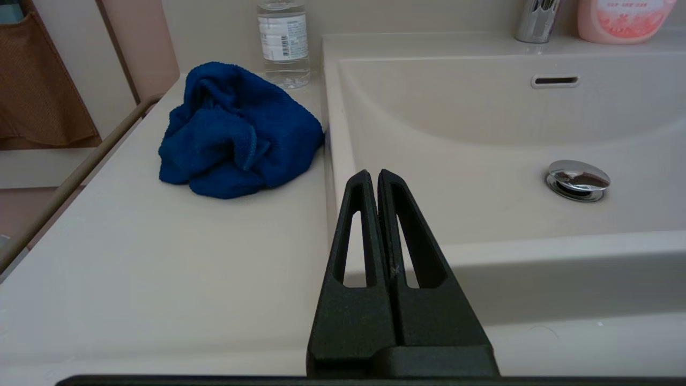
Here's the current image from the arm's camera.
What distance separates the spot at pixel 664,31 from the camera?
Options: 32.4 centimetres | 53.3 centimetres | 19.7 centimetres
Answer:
53.3 centimetres
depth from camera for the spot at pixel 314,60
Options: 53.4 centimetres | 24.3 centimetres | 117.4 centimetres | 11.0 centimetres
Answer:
53.4 centimetres
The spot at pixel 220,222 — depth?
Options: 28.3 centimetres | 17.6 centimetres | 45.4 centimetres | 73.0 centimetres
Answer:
28.3 centimetres
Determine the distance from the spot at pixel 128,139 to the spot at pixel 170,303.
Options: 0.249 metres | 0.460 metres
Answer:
0.249 metres
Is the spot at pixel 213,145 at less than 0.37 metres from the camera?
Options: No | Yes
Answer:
Yes
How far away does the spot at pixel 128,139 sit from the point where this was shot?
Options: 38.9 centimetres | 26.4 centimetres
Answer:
38.9 centimetres
